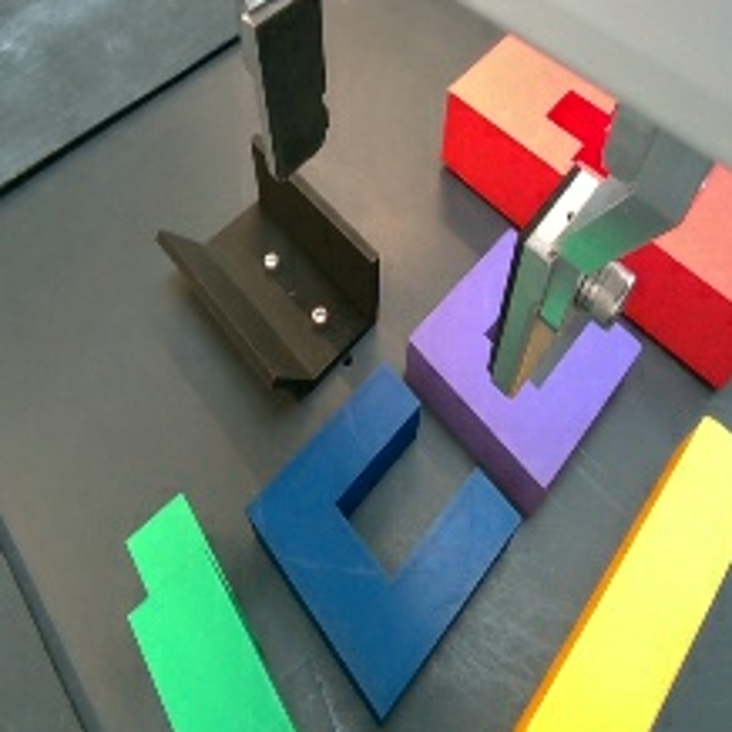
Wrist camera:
Give me the range from the camera to the fixture at <277, 290>.
1. 190 mm
2. 101 mm
3. 356 mm
-> 3
At what distance from the camera does the spot at <428, 491> appear?
1. 303 mm
2. 196 mm
-> 1
The spot at <236, 505> or the spot at <565, 243>, which one's closer?
1. the spot at <565, 243>
2. the spot at <236, 505>
-> 1
Check: the spot at <716, 441> nearer than 200 mm to camera?
1. No
2. Yes
-> 1
I need to know: is the spot at <280, 48> nearer the camera than the spot at <643, 320> is?
1. Yes
2. No
-> 1
